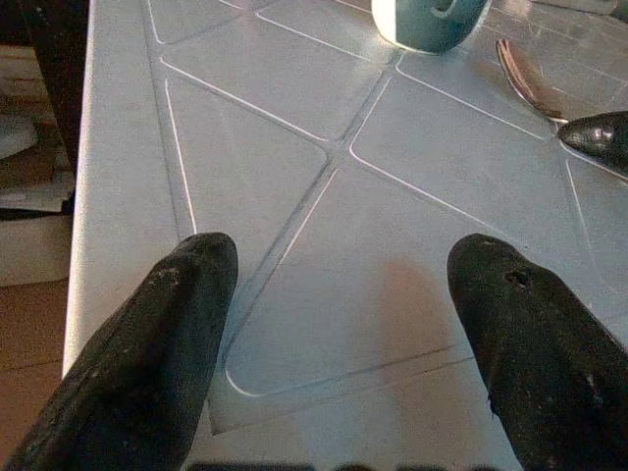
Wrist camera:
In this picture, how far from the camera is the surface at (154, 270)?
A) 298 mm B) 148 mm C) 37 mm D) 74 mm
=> D) 74 mm
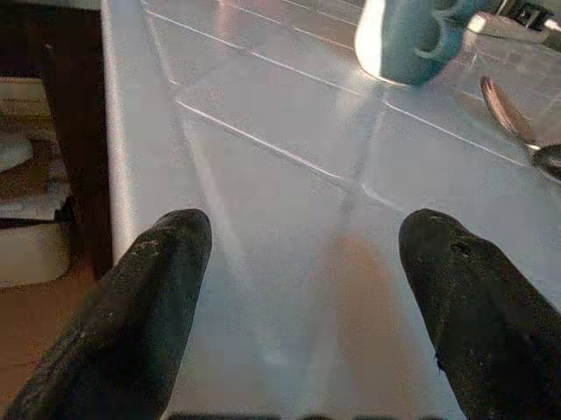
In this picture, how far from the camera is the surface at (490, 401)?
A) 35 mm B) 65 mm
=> B) 65 mm
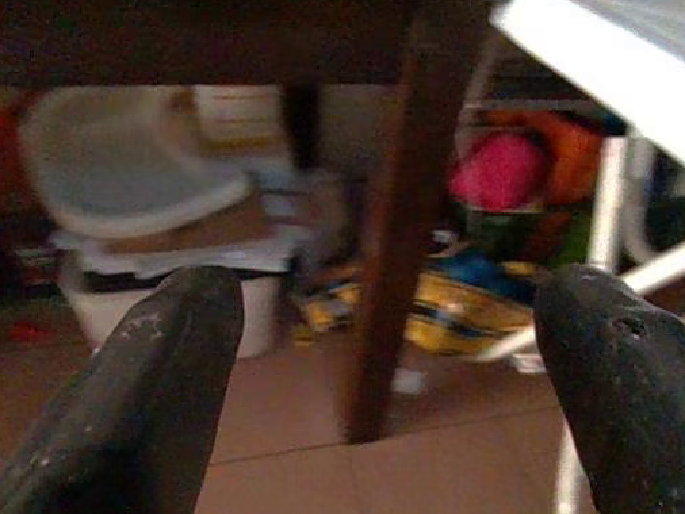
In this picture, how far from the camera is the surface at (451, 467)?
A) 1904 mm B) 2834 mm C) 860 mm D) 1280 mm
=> C) 860 mm
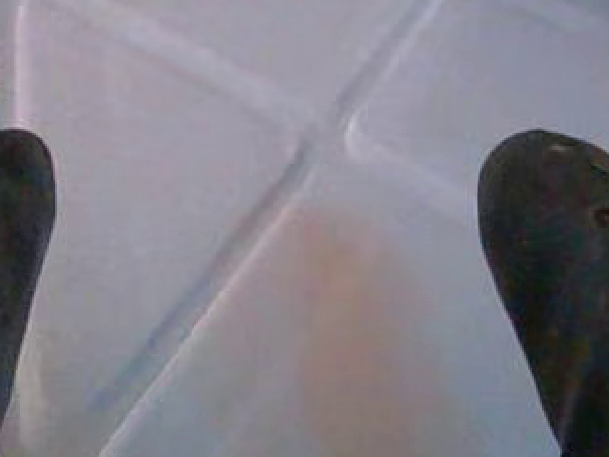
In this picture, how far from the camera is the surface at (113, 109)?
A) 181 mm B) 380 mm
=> A) 181 mm
